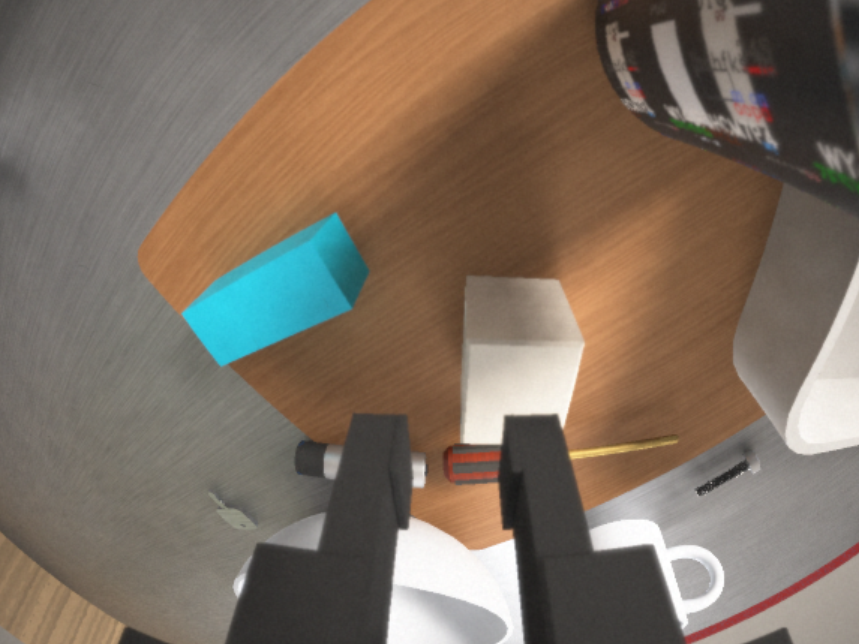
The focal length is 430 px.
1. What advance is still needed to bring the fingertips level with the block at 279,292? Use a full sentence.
Only counting the approach direction, the block at 279,292 is forward of the fingertip plane by 4.7 centimeters.
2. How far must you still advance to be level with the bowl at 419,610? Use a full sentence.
The remaining forward travel before the fingers are even with the bowl at 419,610 is 5.2 centimeters.
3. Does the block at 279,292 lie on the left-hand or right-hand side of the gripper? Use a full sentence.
To reach the block at 279,292, the hand has to go left.
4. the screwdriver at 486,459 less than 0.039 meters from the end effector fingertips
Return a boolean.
false
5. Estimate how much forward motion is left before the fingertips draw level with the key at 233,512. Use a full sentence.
For the fingertips to be even with the key at 233,512, the arm must advance 7.9 centimeters.
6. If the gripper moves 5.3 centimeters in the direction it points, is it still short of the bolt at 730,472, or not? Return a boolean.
true
